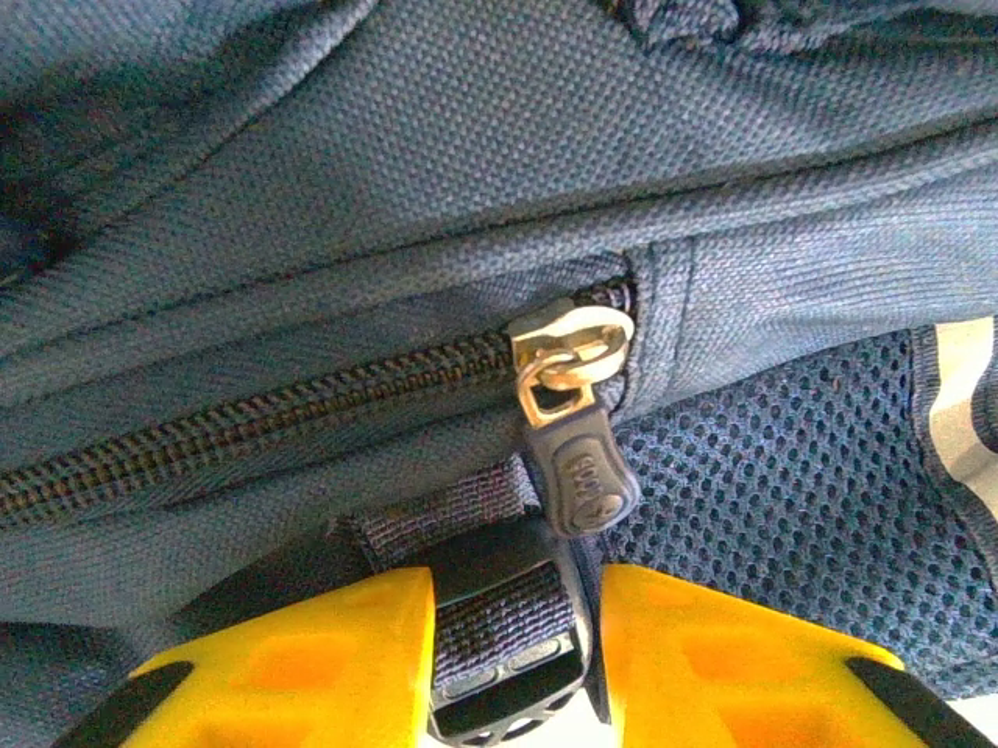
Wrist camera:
[INFO] the black strap buckle located at (499,608) lateral offset from jaws: 2 millimeters to the left
[INFO] the closed zipper located at (250,429) lateral side: left
[INFO] Fingers up or down in cam image for the closed zipper located at (250,429): up
